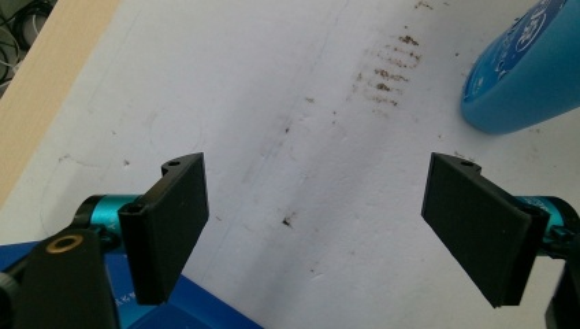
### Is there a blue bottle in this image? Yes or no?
yes

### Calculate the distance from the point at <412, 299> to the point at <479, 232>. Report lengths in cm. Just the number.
17.5

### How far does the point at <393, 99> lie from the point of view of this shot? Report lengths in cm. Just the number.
24.4

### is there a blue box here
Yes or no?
yes

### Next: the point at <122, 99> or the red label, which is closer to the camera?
no red label visible

